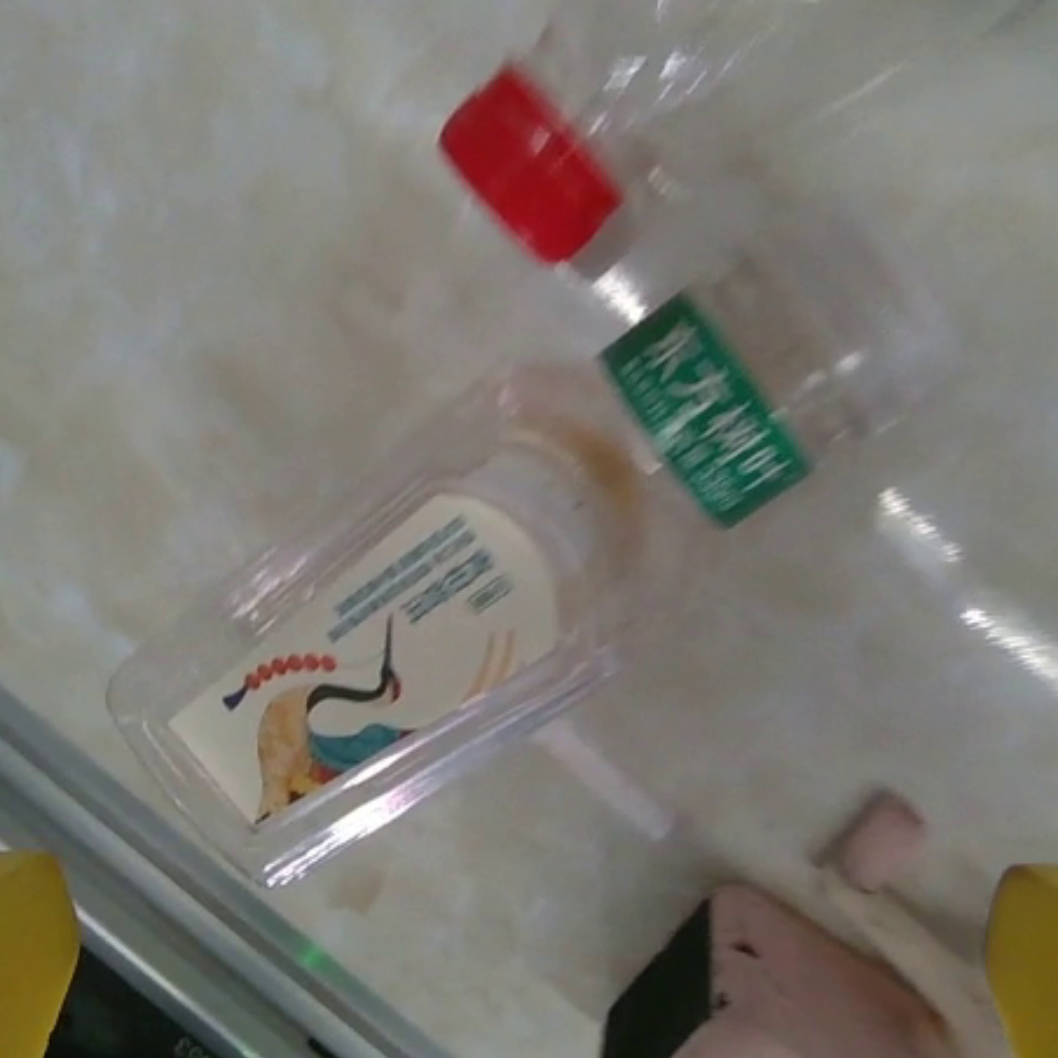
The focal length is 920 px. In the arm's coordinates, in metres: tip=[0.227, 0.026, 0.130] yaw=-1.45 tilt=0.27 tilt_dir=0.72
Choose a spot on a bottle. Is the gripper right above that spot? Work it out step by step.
Bottle: pixel (424, 626)
Where the gripper would land: (587, 679)
Gap right in the picture ≈ -0.027 m
Gap up in the picture ≈ 0.009 m
Picture right, in the arm's axes = (cos(yaw), sin(yaw)) = (cos(-1.45), sin(-1.45)) = (0.121, -0.993)
Picture up, in the arm's axes = (-sin(yaw), cos(yaw)) = (0.993, 0.121)
Move = gap right · picture right + gap up · picture up = -0.027 · (0.121, -0.993) + 0.009 · (0.993, 0.121) = (0.006, 0.028) m
New position = tip + move = (0.227, 0.026) + (0.006, 0.028) = (0.233, 0.054) m
Distance to move = √(0.006² + 0.028²) = 0.029 m
Lined up (within 0.02 m)? 0.029 ≥ 0.02, so no
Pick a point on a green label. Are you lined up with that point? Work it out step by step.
Green label: pixel (701, 408)
Where the gripper would land: (587, 679)
Gap right in the picture ≈ 0.017 m
Gap up in the picture ≈ 0.045 m
Picture right, in the arm's axes = (cos(yaw), sin(yaw)) = (cos(-1.45), sin(-1.45)) = (0.121, -0.993)
Picture up, in the arm's axes = (-sin(yaw), cos(yaw)) = (0.993, 0.121)
Move = gap right · picture right + gap up · picture up = 0.017 · (0.121, -0.993) + 0.045 · (0.993, 0.121) = (0.047, -0.011) m
New position = tip + move = (0.227, 0.026) + (0.047, -0.011) = (0.274, 0.015) m
Distance to move = √(0.047² + (-0.011)²) = 0.048 m
Lined up (within 0.02 m)? 0.048 ≥ 0.02, so no
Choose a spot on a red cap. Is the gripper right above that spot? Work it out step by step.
Red cap: pixel (513, 146)
Where the gripper would land: (587, 679)
Gap right in the picture ≈ -0.015 m
Gap up in the picture ≈ 0.087 m
Picture right, in the arm's axes = (cos(yaw), sin(yaw)) = (cos(-1.45), sin(-1.45)) = (0.121, -0.993)
Picture up, in the arm's axes = (-sin(yaw), cos(yaw)) = (0.993, 0.121)
Move = gap right · picture right + gap up · picture up = -0.015 · (0.121, -0.993) + 0.087 · (0.993, 0.121) = (0.085, 0.025) m
New position = tip + move = (0.227, 0.026) + (0.085, 0.025) = (0.312, 0.051) m
Distance to move = √(0.085² + 0.025²) = 0.089 m
Lined up (within 0.02 m)? 0.089 ≥ 0.02, so no
